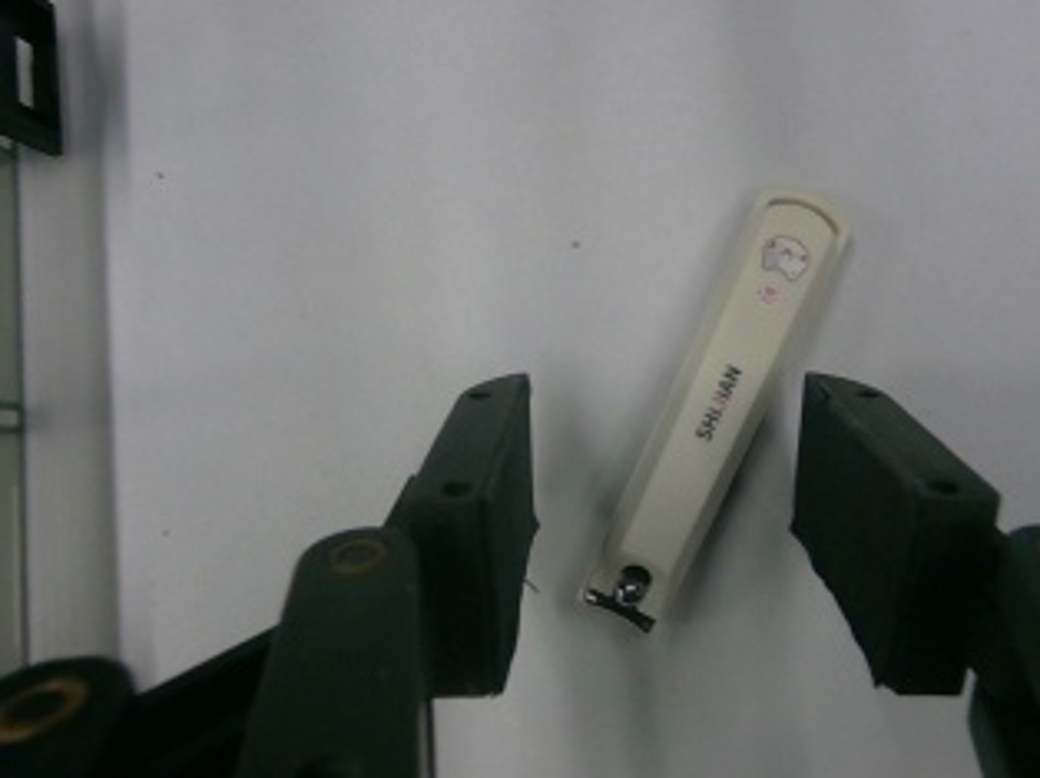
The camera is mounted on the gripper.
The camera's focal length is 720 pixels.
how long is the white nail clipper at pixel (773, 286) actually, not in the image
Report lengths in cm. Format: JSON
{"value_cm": 6.8}

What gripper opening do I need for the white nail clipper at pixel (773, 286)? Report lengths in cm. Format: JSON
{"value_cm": 1.3}

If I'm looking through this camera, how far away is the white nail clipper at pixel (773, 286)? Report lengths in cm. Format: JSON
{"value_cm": 10.5}

